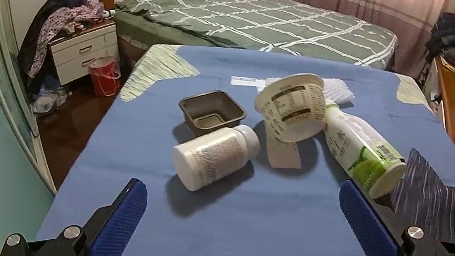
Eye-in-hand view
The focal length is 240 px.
- A person stands across from the camera looking straight at it. To that person, is the bottle located at 213,156 on the right or left side of the white paper cup?
= right
- If someone viewed this photo upside down, would the bottle located at 213,156 look lower than the white paper cup to them?
= no
- Counting pixel rows from the top of the image, which of the white paper cup or the bottle located at 213,156 has the higher row index?
= the bottle
